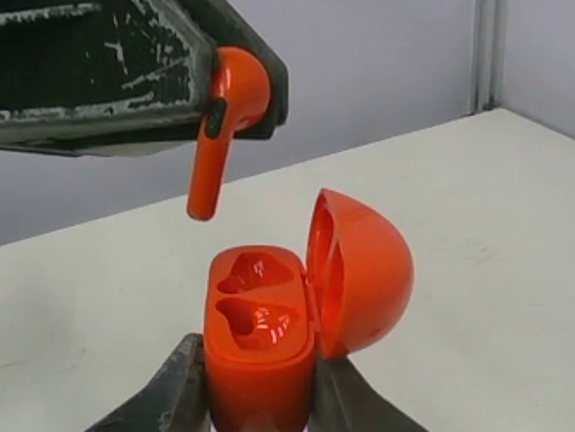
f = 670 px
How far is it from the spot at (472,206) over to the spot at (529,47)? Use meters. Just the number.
0.295
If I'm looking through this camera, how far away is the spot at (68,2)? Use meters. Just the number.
0.147
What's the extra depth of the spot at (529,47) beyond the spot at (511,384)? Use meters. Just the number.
0.404
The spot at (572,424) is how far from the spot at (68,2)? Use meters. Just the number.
0.394
